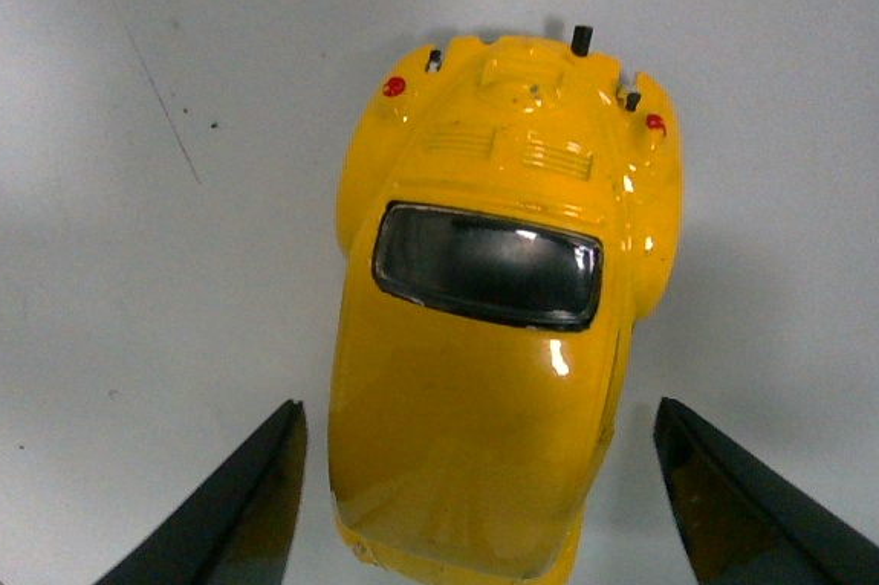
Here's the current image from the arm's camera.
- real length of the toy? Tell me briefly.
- Measured end to end, the toy is approximately 0.082 m.
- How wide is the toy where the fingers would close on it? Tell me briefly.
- The toy has a width of 0.037 m.
